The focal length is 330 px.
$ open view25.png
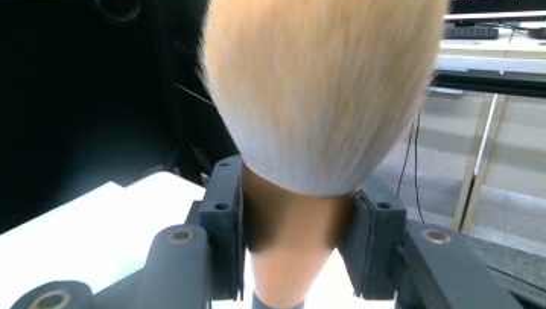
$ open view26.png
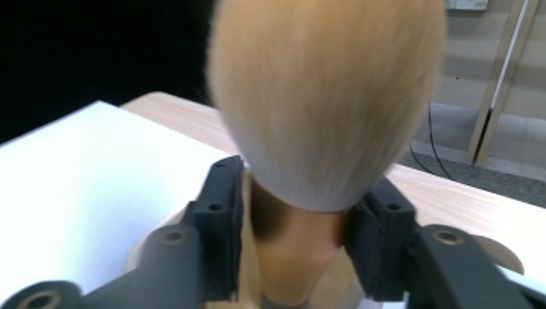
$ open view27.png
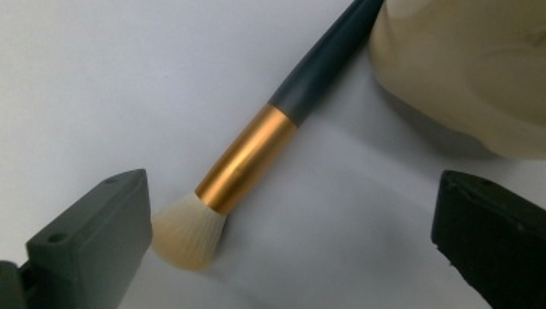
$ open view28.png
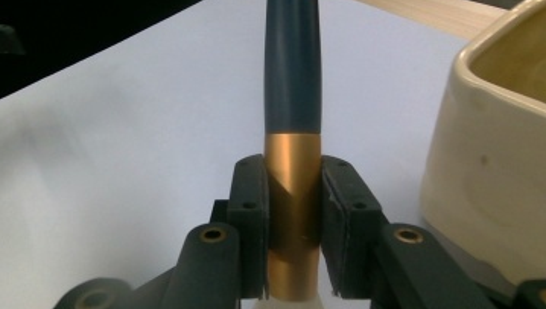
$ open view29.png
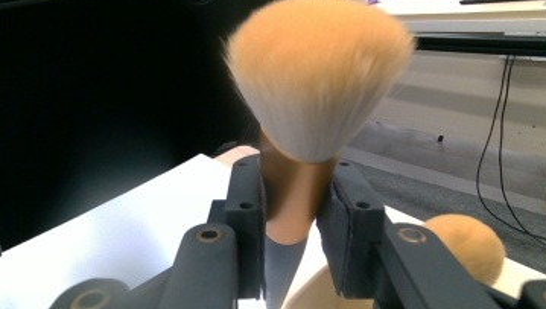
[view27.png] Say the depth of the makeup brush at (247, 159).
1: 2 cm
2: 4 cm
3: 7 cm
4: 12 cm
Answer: 4
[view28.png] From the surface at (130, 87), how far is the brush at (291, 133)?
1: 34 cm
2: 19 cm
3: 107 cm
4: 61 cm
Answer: 1
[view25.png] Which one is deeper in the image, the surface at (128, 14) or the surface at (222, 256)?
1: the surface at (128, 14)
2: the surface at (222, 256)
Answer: 1
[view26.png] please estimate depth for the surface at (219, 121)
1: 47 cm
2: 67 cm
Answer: 1
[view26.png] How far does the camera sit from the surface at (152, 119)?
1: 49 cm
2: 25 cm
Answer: 1
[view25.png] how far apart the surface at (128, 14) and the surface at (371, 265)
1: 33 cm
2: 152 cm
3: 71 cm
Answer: 2
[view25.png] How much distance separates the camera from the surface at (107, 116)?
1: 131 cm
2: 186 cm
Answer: 1
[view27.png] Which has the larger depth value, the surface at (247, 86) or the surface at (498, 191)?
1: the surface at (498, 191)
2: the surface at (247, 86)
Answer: 2
